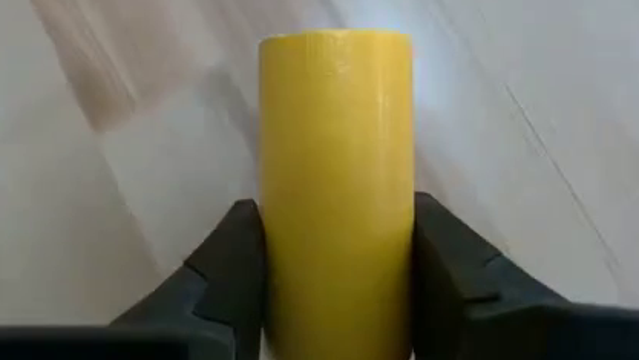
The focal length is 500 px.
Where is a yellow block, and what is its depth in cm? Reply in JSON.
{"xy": [336, 74], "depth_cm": 8.5}
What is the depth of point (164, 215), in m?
0.140
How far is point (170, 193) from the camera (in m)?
0.141
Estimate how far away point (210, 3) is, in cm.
14.5
